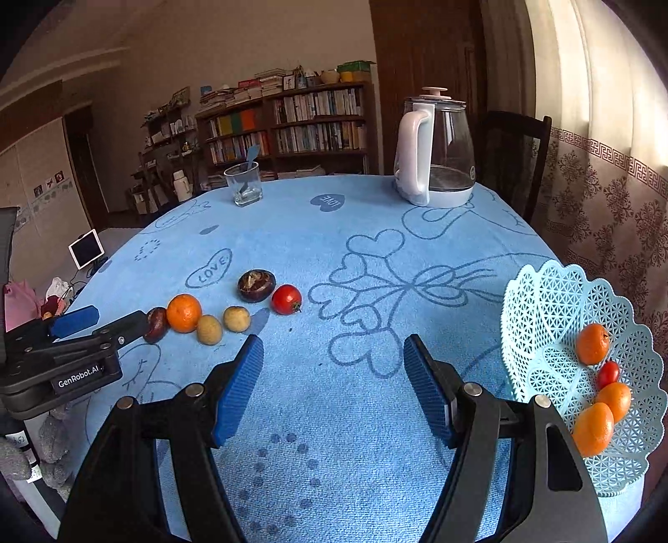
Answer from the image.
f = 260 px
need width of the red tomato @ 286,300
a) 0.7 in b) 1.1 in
b
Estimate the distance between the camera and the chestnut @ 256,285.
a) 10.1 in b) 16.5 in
a
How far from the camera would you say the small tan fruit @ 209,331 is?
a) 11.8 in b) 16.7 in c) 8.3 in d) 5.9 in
c
